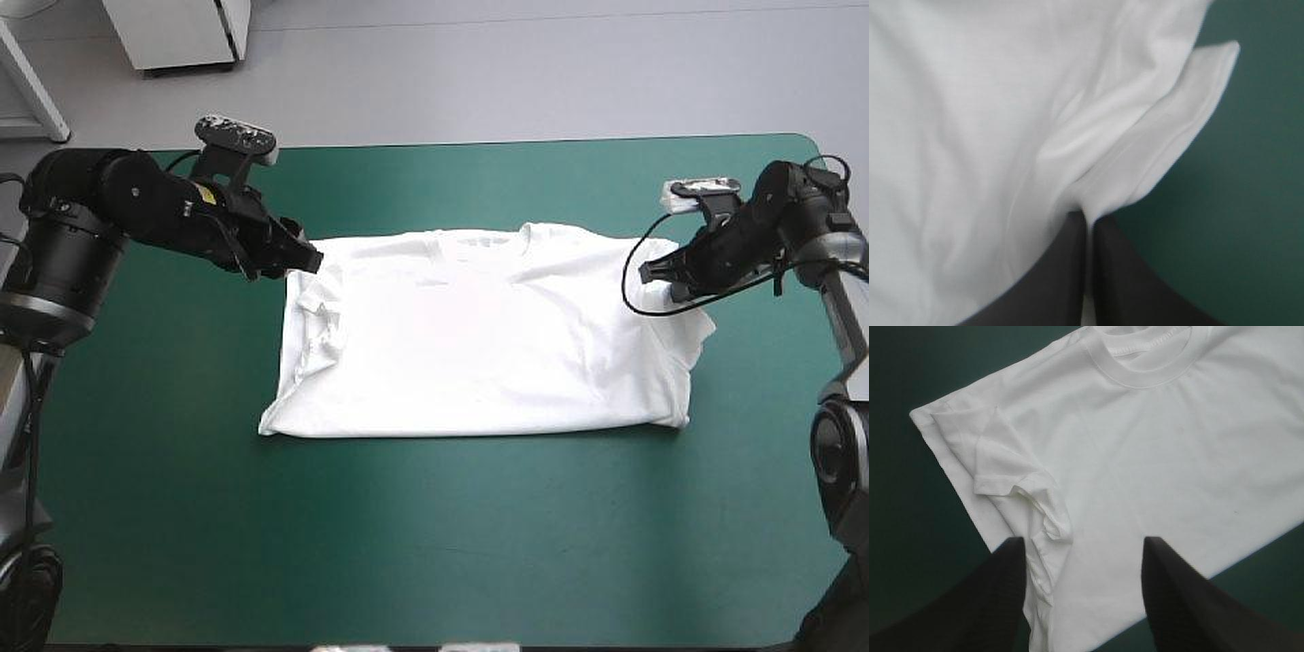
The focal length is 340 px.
Not the pixel distance, the real one: how far is the point at column 1045, row 460 from the collar at column 1141, row 368?
16.2 cm
Not the pixel distance, the real one: how far is the point at column 1132, row 431 from the point at column 1071, row 580?
17.7 cm
Not the pixel distance, the real one: how far is the point at column 1059, row 582 from the point at column 1292, row 405?
33.9 cm
Not the pixel distance, the real one: how far is the point at column 1012, row 503 from the point at column 986, row 349?
19.1 cm
